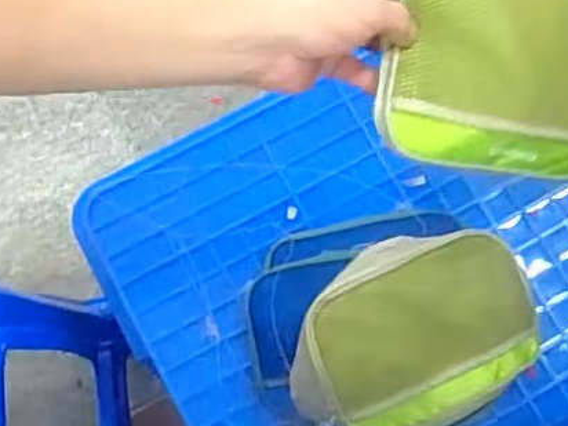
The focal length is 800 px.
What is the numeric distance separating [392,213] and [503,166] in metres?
0.208

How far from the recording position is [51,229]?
107.6 cm

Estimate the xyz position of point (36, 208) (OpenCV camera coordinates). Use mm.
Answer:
(-336, -6, 1078)

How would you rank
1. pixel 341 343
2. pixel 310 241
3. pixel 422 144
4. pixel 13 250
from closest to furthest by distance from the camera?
pixel 422 144
pixel 341 343
pixel 310 241
pixel 13 250

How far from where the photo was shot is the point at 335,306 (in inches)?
25.89

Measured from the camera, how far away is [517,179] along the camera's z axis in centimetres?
74.6

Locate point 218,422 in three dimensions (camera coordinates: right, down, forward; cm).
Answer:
(-5.8, 18.4, 69.6)

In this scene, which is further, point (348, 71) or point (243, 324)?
point (243, 324)

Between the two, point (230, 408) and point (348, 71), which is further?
point (230, 408)

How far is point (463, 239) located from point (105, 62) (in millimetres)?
372

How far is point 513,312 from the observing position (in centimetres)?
67.2

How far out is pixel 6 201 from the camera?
42.55 inches

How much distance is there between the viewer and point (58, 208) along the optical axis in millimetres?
1078

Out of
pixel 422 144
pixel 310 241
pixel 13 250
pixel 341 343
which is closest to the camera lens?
pixel 422 144

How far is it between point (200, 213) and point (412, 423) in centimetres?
27.0

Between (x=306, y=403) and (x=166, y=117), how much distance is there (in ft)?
1.953

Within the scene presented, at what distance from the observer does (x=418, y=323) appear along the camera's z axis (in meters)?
0.661

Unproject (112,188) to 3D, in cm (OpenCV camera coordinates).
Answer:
(-16.1, -2.3, 74.5)

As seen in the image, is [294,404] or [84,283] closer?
[294,404]

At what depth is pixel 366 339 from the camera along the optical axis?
25.86 inches

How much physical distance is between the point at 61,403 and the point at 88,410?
0.037 metres

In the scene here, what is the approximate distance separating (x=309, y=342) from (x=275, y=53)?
0.940 ft

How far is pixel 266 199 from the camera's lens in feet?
2.459
